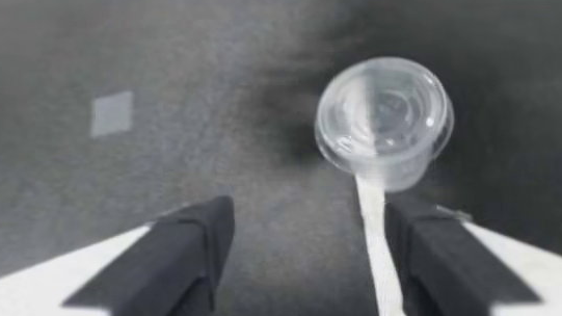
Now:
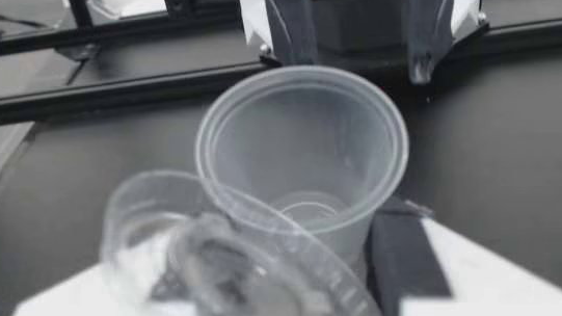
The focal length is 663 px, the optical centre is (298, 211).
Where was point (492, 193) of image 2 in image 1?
out of view
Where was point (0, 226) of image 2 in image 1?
out of view
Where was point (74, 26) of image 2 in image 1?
out of view
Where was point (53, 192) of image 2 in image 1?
out of view
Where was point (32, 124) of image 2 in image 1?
out of view
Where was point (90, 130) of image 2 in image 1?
out of view
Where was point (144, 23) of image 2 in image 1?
out of view
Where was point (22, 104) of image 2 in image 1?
out of view
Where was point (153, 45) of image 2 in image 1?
out of view
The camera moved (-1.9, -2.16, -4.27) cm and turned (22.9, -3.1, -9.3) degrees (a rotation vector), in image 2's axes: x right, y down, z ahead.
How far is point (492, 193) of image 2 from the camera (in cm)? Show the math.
In image 1: out of view, so can't triangulate
Depth ≈ 41.6 cm
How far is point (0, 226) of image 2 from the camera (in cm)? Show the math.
In image 1: out of view, so can't triangulate
Depth ≈ 48.8 cm
